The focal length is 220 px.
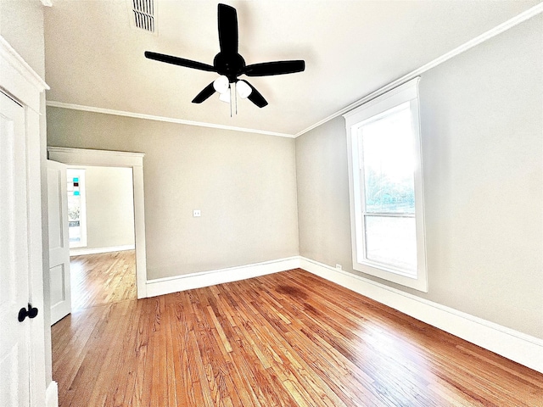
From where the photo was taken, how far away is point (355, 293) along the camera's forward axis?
3.25 meters

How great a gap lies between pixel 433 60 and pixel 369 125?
3.27ft

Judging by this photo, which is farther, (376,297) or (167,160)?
(167,160)

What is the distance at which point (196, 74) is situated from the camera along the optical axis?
7.68 feet

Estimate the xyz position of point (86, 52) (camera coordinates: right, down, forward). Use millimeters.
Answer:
(-1684, -1376, 1993)

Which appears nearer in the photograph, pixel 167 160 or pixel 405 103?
pixel 405 103

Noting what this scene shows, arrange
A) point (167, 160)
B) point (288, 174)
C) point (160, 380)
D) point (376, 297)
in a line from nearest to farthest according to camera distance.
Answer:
point (160, 380) → point (376, 297) → point (167, 160) → point (288, 174)

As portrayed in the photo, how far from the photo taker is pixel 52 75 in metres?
2.31

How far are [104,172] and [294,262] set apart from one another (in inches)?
260

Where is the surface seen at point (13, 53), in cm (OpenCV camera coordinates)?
(-125, -73, 106)

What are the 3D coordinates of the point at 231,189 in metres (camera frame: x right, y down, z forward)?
(-0.74, -0.26, 4.01)

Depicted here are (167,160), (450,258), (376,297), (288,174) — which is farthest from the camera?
(288,174)

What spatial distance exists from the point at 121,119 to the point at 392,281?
4.40m

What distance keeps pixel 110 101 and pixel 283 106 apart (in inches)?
91.9

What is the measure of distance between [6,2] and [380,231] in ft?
12.3

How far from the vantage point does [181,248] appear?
3594 millimetres

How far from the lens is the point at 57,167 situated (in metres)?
2.80

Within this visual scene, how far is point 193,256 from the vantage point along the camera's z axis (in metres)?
3.68

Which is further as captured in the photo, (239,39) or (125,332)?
(125,332)

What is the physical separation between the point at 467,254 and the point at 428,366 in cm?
107

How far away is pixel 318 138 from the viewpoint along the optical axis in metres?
4.01

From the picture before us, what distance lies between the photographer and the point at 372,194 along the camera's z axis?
10.3 feet

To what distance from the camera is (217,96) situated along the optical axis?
9.37 feet
